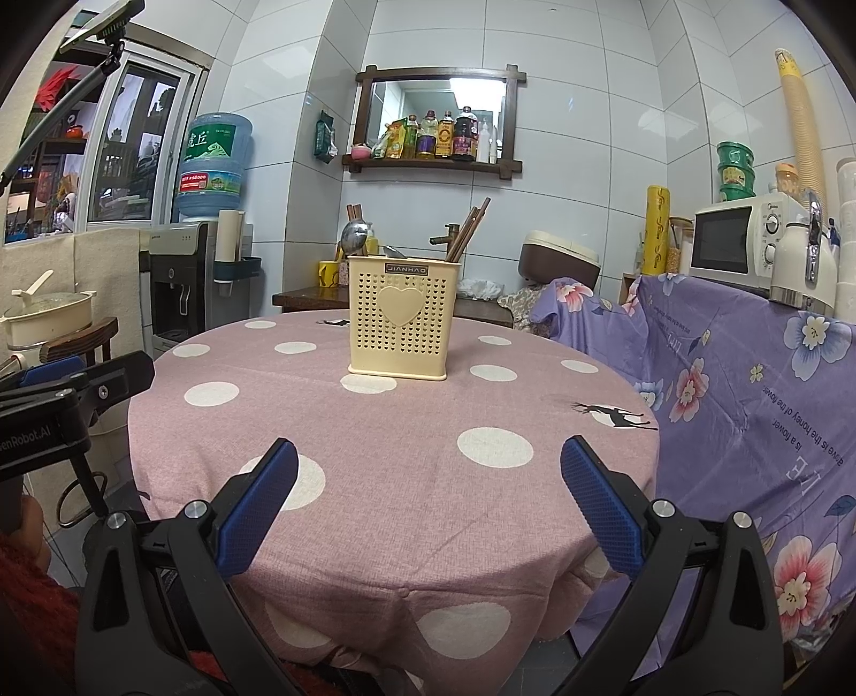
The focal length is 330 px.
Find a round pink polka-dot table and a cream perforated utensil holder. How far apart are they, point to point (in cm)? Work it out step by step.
Round pink polka-dot table: at (386, 461), depth: about 25.8 cm
Cream perforated utensil holder: at (403, 322), depth: about 41.6 cm
Gap across the image: about 12.5 cm
Depth gap = 41.6 - 25.8 = 15.8 cm
Distance = sqrt(gap across the image^2 + depth gap^2) = sqrt(12.5^2 + 15.8^2) = 20.1 cm
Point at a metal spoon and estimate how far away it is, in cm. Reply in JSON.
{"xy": [354, 236], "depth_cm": 40.0}
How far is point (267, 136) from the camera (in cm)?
95.4
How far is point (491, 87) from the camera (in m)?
1.116
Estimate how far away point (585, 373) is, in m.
0.516
